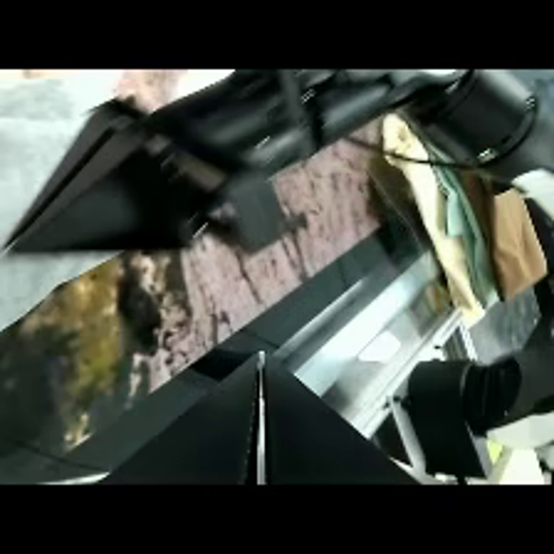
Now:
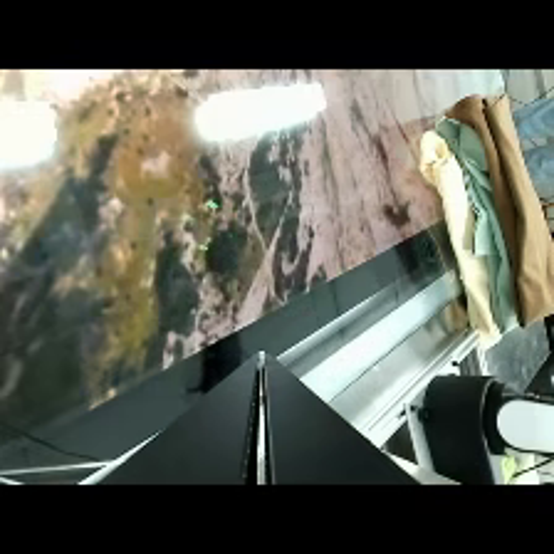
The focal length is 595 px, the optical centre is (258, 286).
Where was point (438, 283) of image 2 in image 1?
[417, 265]
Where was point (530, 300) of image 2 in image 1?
[507, 274]
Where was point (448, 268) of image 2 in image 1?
[425, 250]
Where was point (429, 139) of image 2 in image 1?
[390, 125]
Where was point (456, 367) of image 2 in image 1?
[439, 350]
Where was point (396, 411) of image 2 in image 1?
[381, 403]
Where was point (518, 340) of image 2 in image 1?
[503, 311]
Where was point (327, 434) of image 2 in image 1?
on the gripper
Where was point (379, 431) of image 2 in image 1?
[366, 425]
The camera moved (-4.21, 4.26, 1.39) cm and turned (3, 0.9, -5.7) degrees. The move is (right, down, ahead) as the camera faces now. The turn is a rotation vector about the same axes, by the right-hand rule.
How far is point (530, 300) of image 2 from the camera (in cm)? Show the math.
In image 1: (507, 274)
Lens distortion: small
Without the rotation = (507, 274) rotated by (-3, -0.9, 5.7) degrees = (495, 329)
Shift in x = 495 - 530 = -35 px
Pixels from centre = 495 - 258 = 237 px
Depth = (focal length * move right - pixels from centre * move ahead) / shift = (595 * (-4.21) - 237 * 1.39) / (-35) = (-2504.95 - 329.43) / (-35) = -2834.38 / (-35) = 81.0 cm
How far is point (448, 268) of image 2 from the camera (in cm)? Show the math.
In image 1: (425, 250)
Lens distortion: small
Without the rotation = (425, 250) rotated by (-3, -0.9, 5.7) degrees = (416, 297)
Shift in x = 416 - 448 = -32 px
Pixels from centre = 416 - 258 = 158 px
Depth = (focal length * move right - pixels from centre * move ahead) / shift = (595 * (-4.21) - 158 * 1.39) / (-32) = (-2504.95 - 219.62) / (-32) = -2724.57 / (-32) = 85.1 cm
